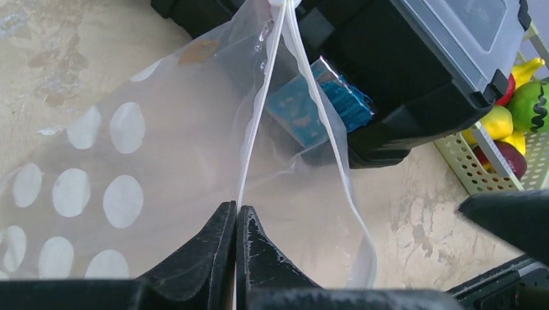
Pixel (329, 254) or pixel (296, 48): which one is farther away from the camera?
pixel (329, 254)

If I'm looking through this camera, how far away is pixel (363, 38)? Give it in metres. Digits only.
0.267

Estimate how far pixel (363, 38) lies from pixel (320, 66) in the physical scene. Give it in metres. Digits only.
0.037

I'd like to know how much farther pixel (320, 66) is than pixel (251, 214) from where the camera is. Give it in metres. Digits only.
0.155

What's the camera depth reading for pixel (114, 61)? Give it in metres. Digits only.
0.343

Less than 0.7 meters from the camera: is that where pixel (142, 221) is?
yes

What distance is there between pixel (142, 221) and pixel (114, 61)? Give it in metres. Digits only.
0.159

